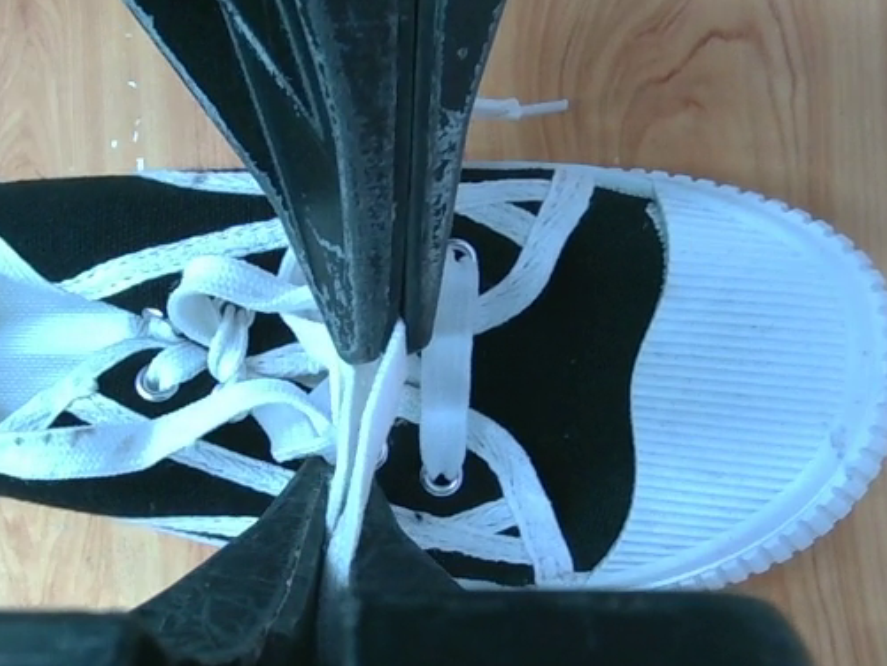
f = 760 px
Figure out whether the shoe located at <50, 339> lies left or right of the hand.
Left.
In gripper-forward terms, how far away is the shoe located at <50, 339> from the tips?
0.043m.
